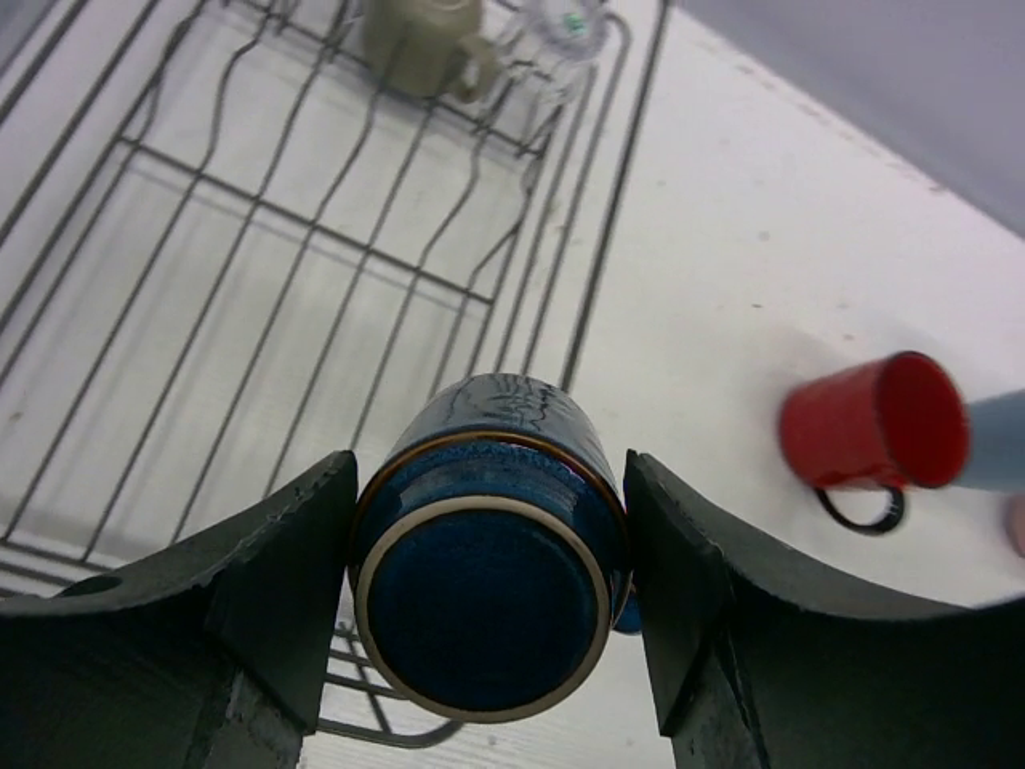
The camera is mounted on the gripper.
### If you trim the photo inward from its right edge, which gets cut off first, the red mug or the blue cup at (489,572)?
the red mug

### With col = int(2 * x / width), which index would the red mug get, column 1 or column 0?
column 1

### If you convert top-origin pixel y to y-up coordinates using y' = height - y, which has the larger y', the red mug or the blue cup?
the red mug

### If the gripper traveled in a straight line from the camera to each object, which trip would be longer, the blue cup or the red mug?
the red mug

